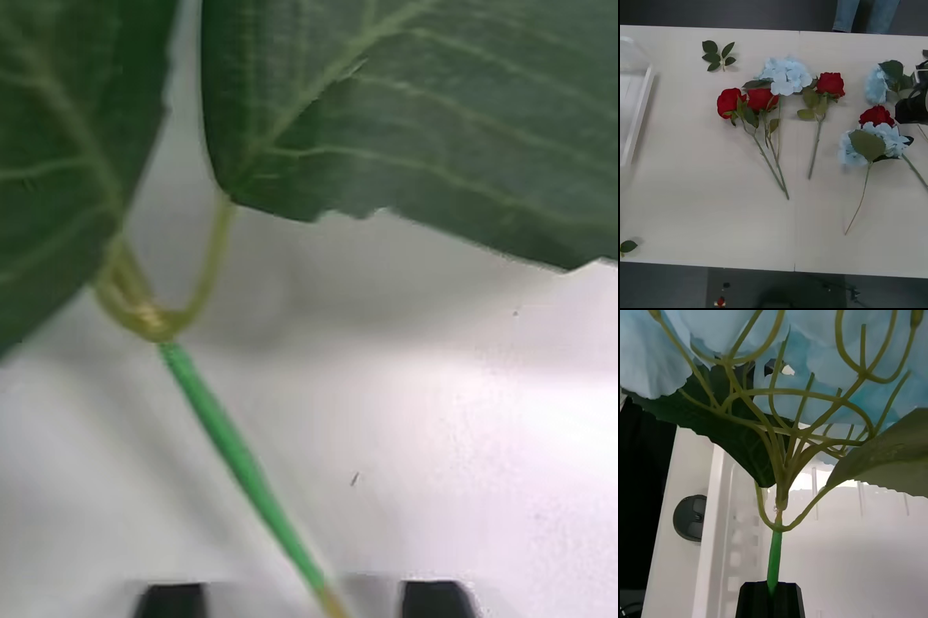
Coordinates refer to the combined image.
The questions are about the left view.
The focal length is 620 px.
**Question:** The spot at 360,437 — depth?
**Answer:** 10.6 cm

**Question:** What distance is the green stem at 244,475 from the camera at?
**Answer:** 10.4 cm

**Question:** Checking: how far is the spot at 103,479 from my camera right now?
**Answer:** 10.2 cm

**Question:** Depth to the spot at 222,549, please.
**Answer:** 10.4 cm

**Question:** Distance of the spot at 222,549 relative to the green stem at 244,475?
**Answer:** 1.3 cm

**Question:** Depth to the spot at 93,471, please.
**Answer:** 10.2 cm

